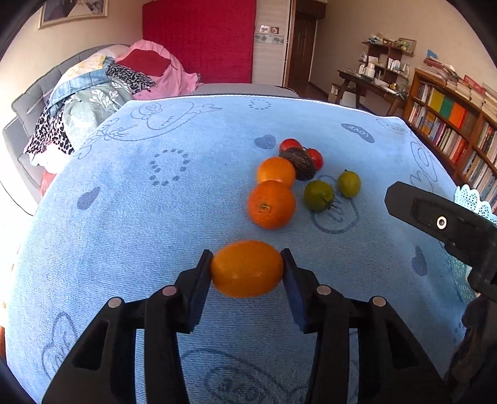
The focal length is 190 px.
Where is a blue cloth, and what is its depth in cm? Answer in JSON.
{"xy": [157, 188], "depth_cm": 18.1}
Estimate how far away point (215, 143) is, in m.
0.236
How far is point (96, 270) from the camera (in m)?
0.116
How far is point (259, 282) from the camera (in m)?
0.097
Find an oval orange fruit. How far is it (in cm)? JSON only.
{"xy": [247, 268], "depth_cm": 9.8}
